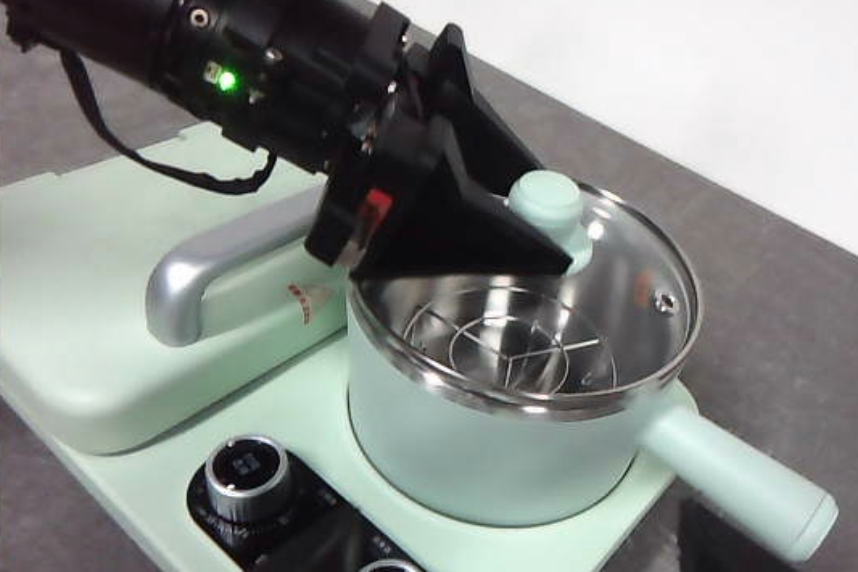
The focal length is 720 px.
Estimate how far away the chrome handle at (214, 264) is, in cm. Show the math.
Actual size ≈ 8.5 cm
Opposite edges: (148, 329), (281, 200)
Size in pixels = √((281 − 148)² + (329 − 200)²) = 185 px
Depth = focal length × actual size / size in pixels = 720 × 8.5 / 185 = 33.1 cm
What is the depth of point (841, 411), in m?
0.51
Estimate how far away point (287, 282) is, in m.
0.36
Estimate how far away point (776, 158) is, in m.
0.66
